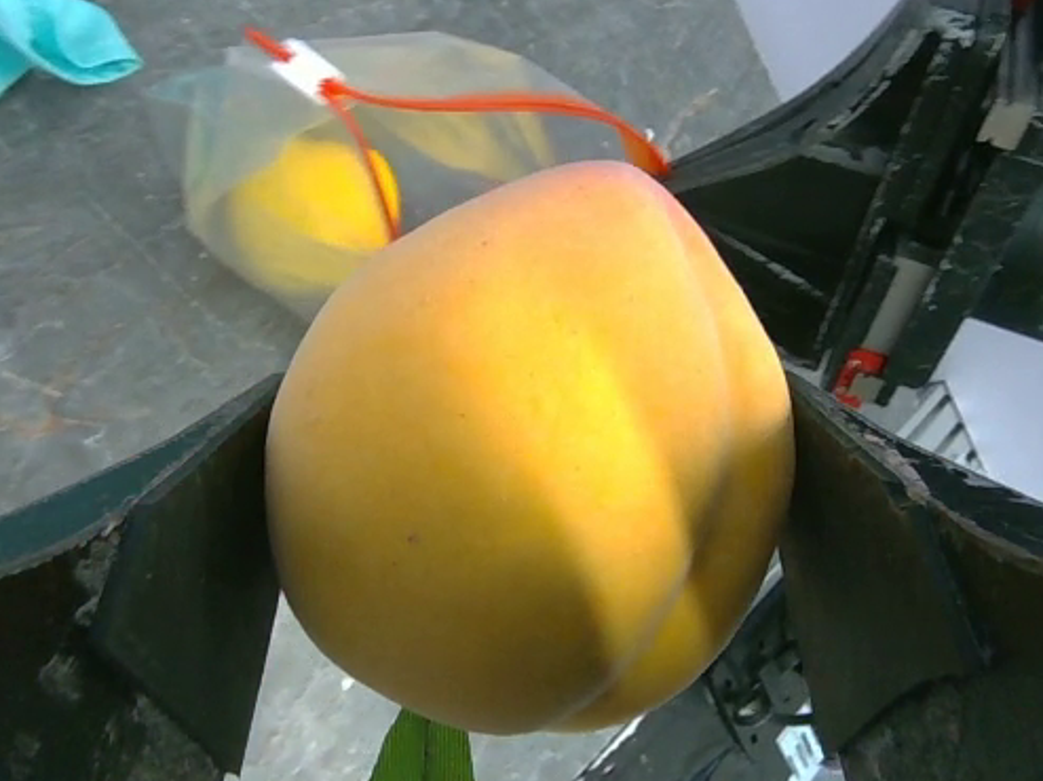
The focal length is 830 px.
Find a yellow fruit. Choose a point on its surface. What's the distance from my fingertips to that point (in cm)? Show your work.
Where the fingertips would meet: pixel (532, 390), depth ≈ 14.9 cm
Yellow fruit: pixel (535, 452), depth ≈ 9.9 cm
Forward = object depth − fingertip depth = 9.9 − 14.9 = -5.0 cm
Right of the fingertips ≈ 0.1 cm
Down from the fingertips ≈ 0.1 cm
Distance = √(forward² + right² + down²) = √((-5.0)² + 0.1² + 0.1²) = 5.0 cm
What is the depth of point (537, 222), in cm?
11.0
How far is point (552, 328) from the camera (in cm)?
10.3
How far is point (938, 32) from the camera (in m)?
0.17
